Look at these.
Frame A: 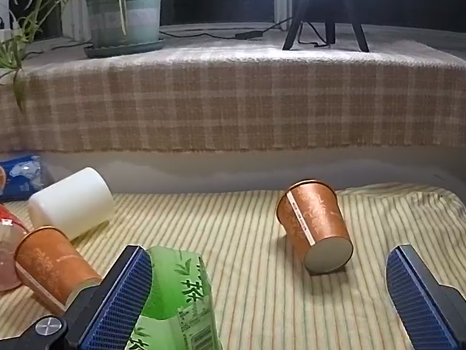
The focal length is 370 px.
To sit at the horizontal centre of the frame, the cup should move left.
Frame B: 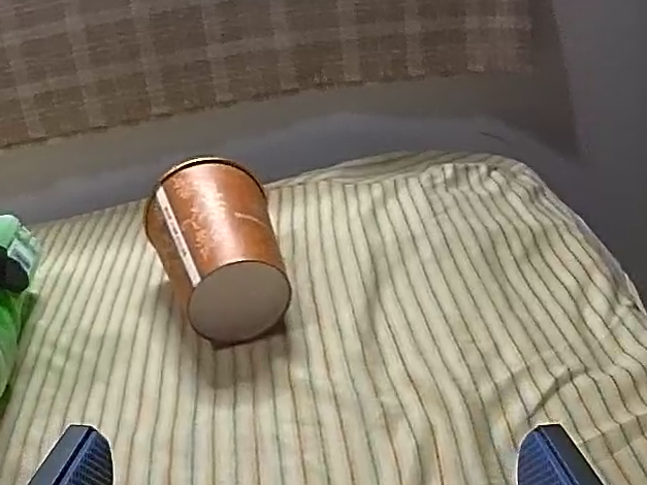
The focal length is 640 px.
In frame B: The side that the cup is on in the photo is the left.
